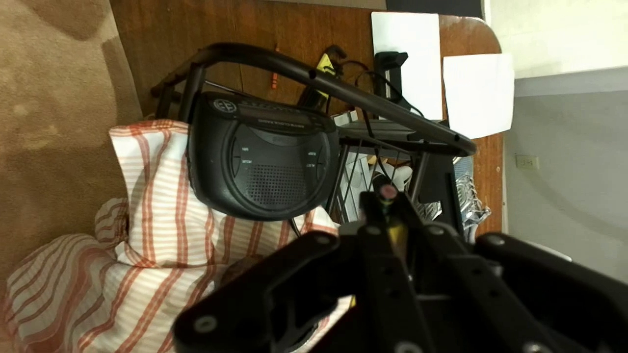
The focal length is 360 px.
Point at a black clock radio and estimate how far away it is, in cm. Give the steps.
Location: (262, 142)
Edge pixels: (187, 149), (336, 171)
Size in pixels = sqrt((336 - 187)^2 + (171 - 149)^2) = 151 px
Real size: about 13.6 cm
Distance from the camera = focal length * real size / size in pixels = 360 * 13.6 / 151 = 32.4 cm
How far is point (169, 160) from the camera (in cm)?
30.3
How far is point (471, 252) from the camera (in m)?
0.119
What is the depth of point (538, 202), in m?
2.235
